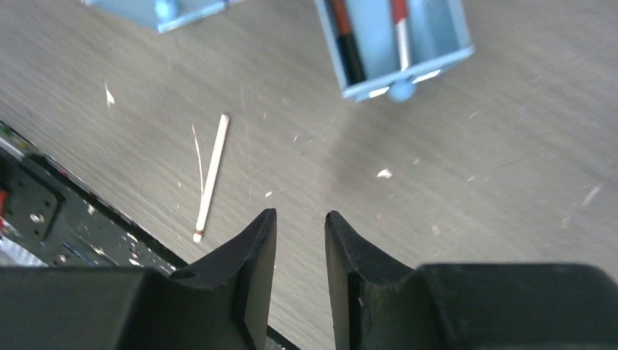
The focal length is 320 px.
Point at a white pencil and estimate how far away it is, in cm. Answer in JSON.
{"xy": [219, 141], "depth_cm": 29.1}
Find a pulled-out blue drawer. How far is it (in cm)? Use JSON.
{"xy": [439, 33], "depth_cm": 21.1}
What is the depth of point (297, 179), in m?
0.284
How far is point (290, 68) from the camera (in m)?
0.269
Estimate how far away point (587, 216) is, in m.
0.238
